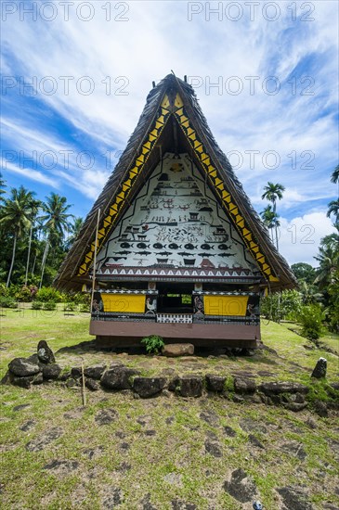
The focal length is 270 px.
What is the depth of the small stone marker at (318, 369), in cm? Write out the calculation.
Opposite edges: (324, 357), (317, 379)
Physical size parallel to the image plane ≈ 41.1 cm
Size in the image = √((324 - 317)² + (379 - 357)²) = 23 px
Depth = focal length × physical size / size in the image = 270 × 41.1 / 23 = 482.5 cm
